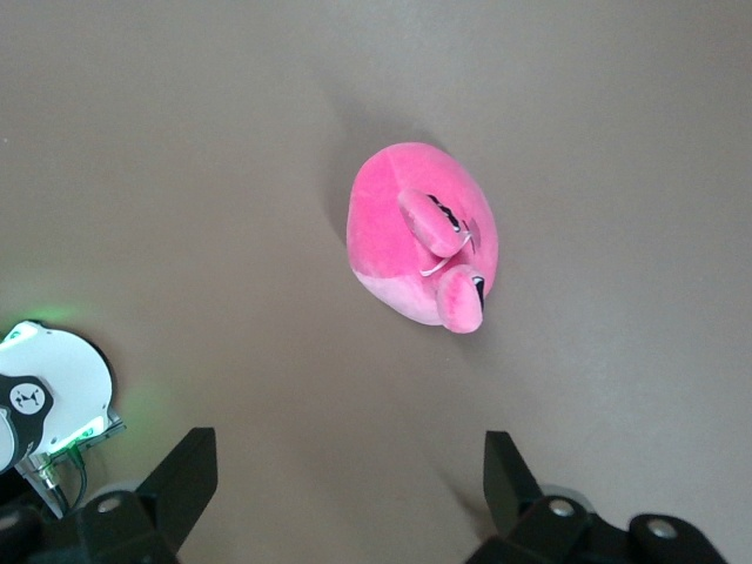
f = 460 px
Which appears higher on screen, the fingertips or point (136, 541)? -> the fingertips
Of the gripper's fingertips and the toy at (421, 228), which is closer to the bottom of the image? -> the gripper's fingertips
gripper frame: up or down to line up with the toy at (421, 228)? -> up
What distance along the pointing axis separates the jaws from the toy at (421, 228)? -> 18.8 cm
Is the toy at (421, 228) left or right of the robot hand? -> right
